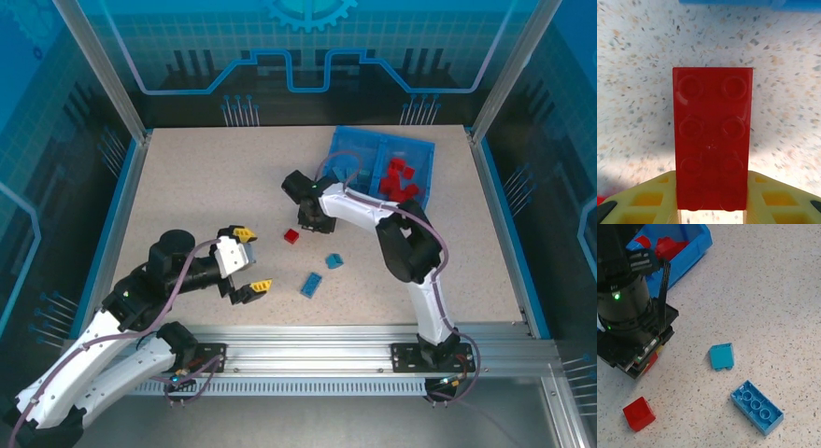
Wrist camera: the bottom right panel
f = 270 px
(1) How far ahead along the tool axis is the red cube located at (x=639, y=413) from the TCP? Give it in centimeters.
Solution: 19.2
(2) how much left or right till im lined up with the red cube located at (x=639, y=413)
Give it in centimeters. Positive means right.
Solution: -10.4
